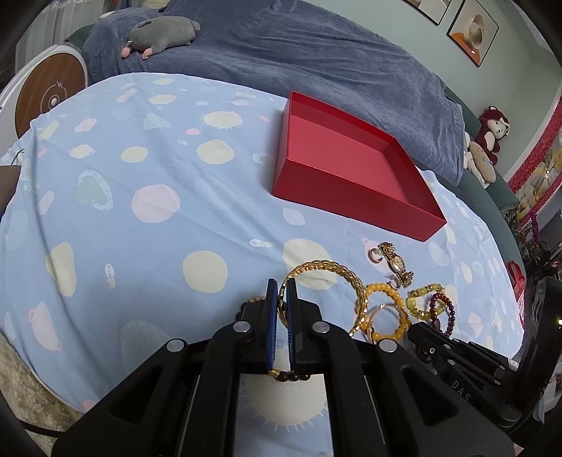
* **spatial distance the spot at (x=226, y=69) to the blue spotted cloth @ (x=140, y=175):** 0.792 metres
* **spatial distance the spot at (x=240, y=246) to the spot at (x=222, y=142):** 0.153 metres
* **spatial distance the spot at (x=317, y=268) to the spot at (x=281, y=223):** 0.065 metres
